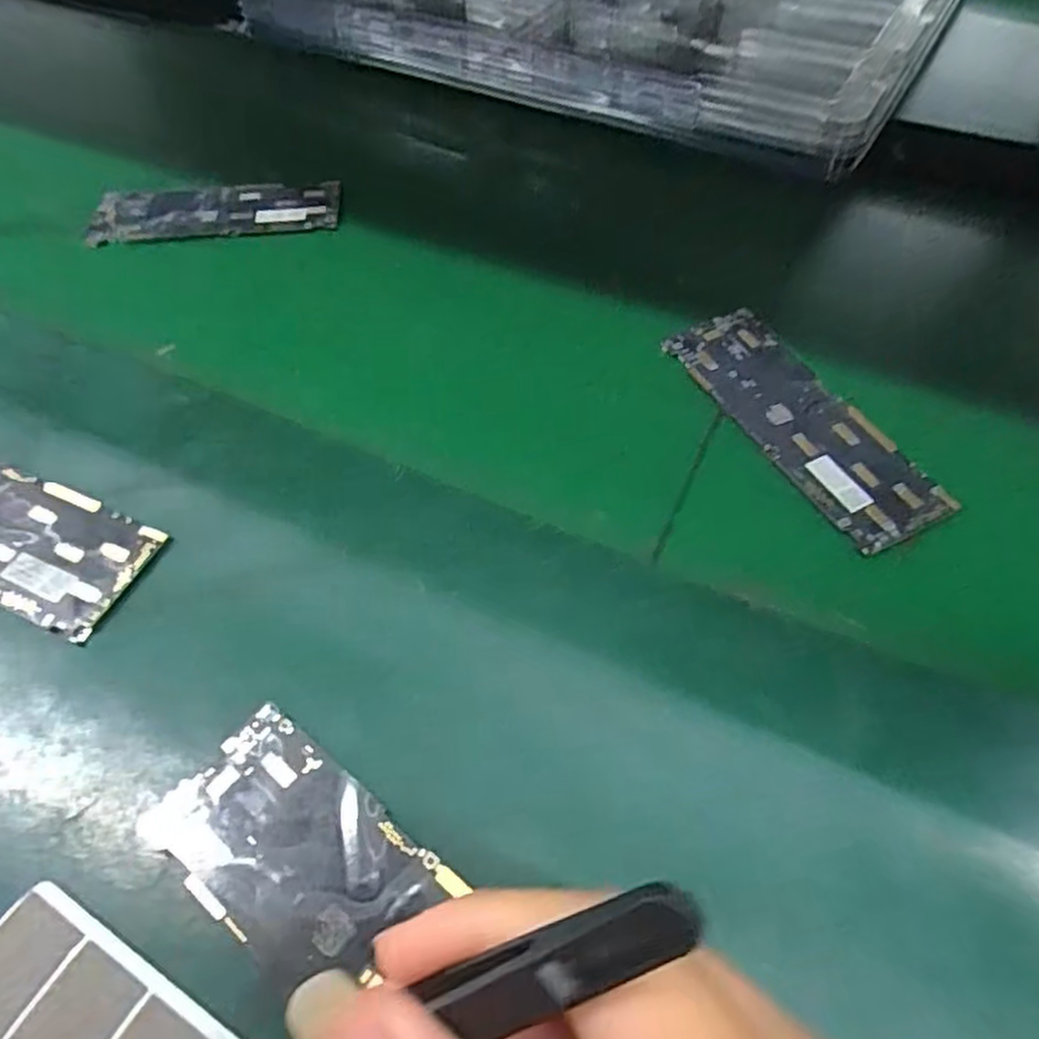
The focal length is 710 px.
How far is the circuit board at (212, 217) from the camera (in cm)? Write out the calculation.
Edges: (89, 220), (341, 203)
True span ≈ 13.3 cm
Span in pixels = √((341 - 89)² + (220 - 203)²) = 253 px
Depth = focal length · true span / span in pixels = 710 · 13.3 / 253 = 37.3 cm
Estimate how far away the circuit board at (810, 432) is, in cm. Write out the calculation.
Edges: (693, 326), (918, 534)
True span ≈ 11.9 cm
Span in pixels = √((918 - 693)² + (534 - 326)²) = 306 px
Depth = focal length · true span / span in pixels = 710 · 11.9 / 306 = 27.6 cm
